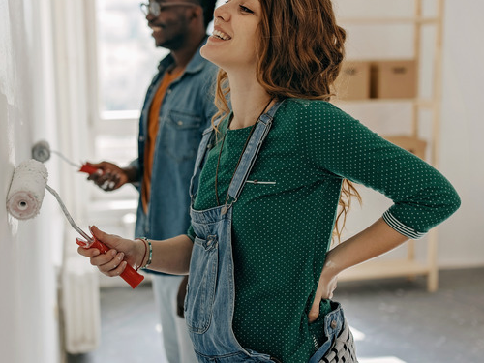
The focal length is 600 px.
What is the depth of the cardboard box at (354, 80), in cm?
330.1
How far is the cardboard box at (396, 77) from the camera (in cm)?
334.6
